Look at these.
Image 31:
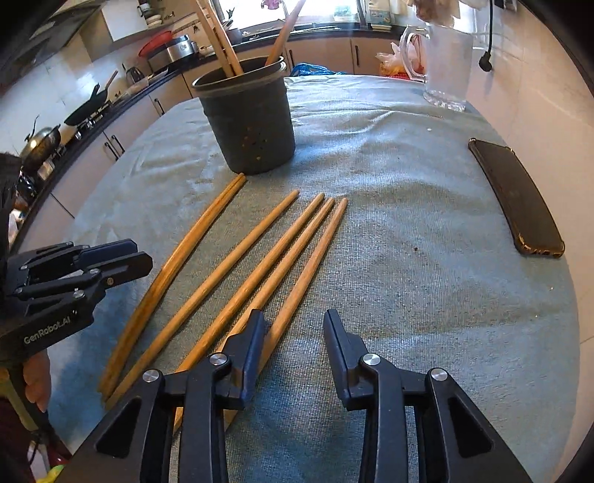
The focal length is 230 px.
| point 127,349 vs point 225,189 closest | point 127,349 |
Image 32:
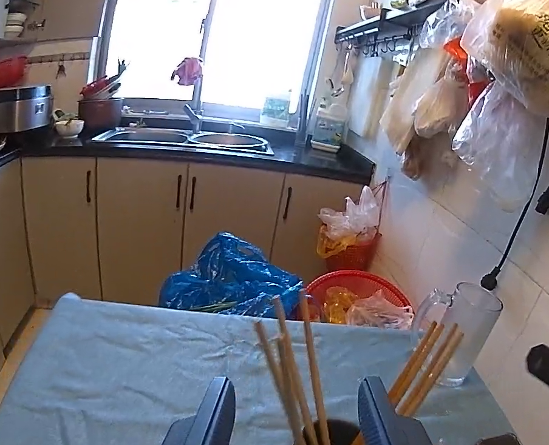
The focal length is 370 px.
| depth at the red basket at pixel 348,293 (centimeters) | 100.9 |
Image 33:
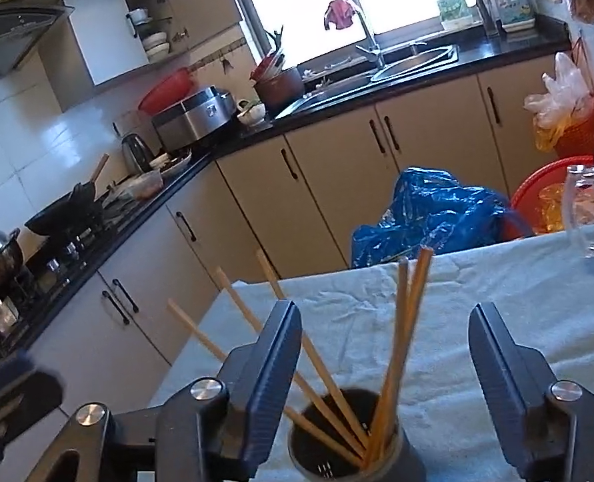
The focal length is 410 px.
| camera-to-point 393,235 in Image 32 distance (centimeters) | 121.7 |
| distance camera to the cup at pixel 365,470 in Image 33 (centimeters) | 23.6 |
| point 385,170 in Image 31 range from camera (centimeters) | 18.4 |
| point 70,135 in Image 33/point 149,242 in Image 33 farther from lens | point 70,135 in Image 33 |
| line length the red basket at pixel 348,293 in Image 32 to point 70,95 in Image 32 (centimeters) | 167.8 |
